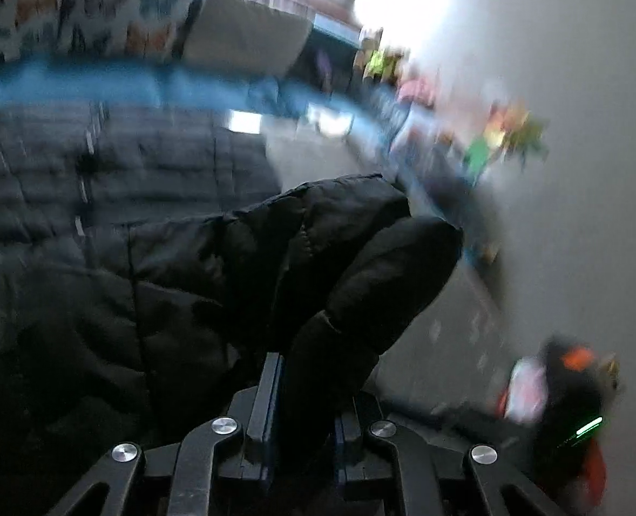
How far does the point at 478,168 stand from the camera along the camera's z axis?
1.26m

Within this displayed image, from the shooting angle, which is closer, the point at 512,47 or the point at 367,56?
the point at 512,47

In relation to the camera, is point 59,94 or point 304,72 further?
point 304,72

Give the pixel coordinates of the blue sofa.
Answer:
(55, 80)

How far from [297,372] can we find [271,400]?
1.1 centimetres

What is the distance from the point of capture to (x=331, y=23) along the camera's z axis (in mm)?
1798

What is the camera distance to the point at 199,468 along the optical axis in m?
0.06

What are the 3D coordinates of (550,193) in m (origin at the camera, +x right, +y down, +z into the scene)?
(0.911, -0.257, 1.026)

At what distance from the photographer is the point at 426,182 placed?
138.0cm

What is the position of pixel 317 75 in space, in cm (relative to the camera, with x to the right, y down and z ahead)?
(0.1, -108.0, 172.2)

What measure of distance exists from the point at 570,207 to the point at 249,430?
133.8 centimetres

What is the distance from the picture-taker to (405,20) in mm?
1575

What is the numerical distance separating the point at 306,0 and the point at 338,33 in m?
0.49

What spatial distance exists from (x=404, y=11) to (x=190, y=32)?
50.43 inches

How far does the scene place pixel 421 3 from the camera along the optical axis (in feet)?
4.78

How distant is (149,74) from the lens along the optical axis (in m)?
1.23

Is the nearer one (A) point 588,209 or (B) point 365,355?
(B) point 365,355

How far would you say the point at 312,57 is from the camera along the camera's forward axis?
5.543 ft
